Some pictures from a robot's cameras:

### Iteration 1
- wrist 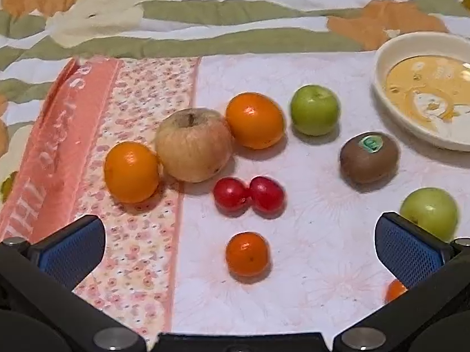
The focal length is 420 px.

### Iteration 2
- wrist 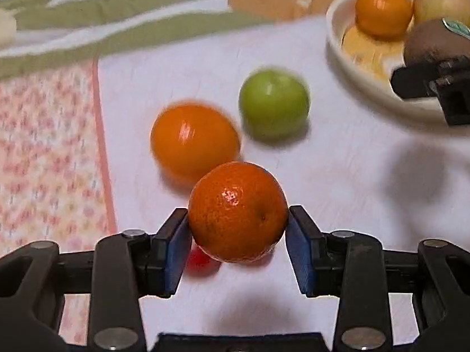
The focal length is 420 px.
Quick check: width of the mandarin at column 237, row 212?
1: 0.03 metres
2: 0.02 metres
1
